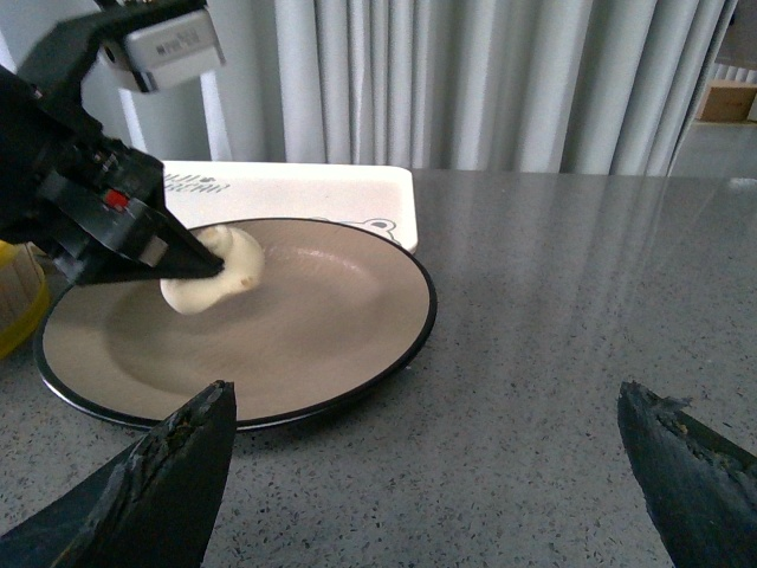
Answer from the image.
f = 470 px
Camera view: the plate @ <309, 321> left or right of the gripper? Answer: Left.
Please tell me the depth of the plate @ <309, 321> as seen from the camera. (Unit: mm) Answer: Approx. 323 mm.
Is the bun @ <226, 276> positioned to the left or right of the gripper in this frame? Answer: Left.
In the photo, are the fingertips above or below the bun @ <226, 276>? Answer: Below.
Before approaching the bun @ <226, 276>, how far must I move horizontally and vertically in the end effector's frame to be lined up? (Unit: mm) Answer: 98 mm left, 62 mm down.
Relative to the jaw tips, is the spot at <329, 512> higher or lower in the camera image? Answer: Lower.
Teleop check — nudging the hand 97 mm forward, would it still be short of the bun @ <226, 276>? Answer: Yes.
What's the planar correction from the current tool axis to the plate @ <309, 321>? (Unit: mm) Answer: 56 mm left, 111 mm down.
